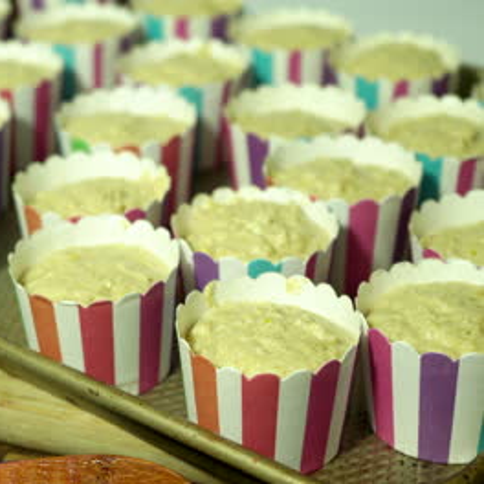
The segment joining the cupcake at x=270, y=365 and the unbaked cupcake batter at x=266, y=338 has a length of 16 mm.
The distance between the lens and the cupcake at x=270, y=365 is 553 mm.
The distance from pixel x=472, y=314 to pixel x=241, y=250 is 95 mm.
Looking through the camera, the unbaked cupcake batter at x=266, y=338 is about 567 mm away.
